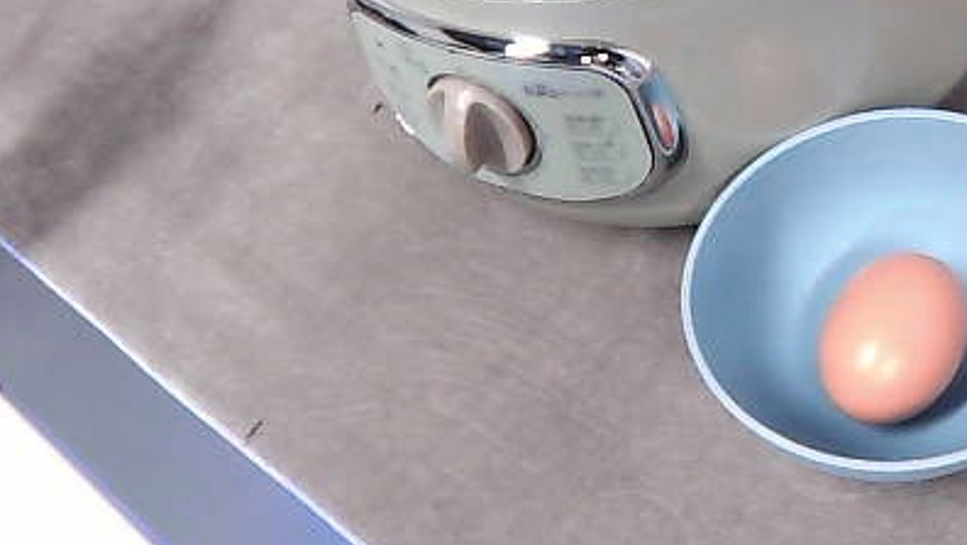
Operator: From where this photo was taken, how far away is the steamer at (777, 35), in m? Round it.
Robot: The depth is 0.32 m.
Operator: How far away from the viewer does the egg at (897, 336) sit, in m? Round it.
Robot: Roughly 0.33 m.
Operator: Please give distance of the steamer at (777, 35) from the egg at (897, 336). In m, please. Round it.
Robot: Around 0.10 m, point to point.
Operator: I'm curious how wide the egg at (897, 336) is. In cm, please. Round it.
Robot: Roughly 4 cm.
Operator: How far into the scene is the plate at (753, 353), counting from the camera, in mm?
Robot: It's roughly 371 mm from the lens.
